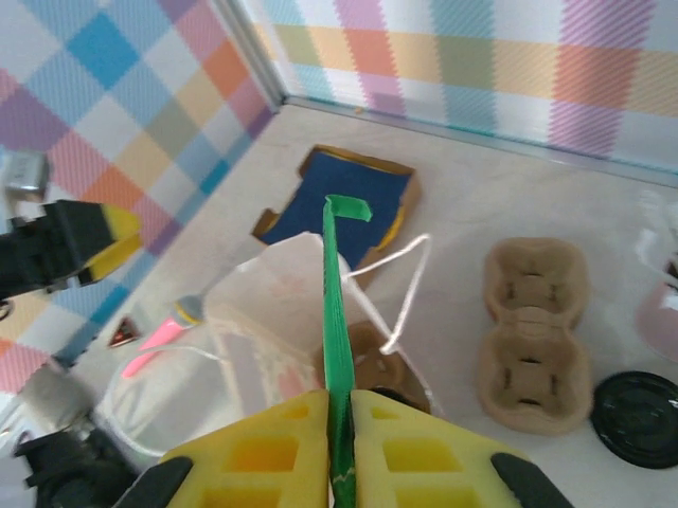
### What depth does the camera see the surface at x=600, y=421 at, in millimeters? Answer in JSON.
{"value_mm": 424}

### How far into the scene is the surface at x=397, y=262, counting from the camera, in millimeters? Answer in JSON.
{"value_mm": 636}

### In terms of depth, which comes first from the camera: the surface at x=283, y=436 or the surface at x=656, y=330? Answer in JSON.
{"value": "surface at x=283, y=436"}

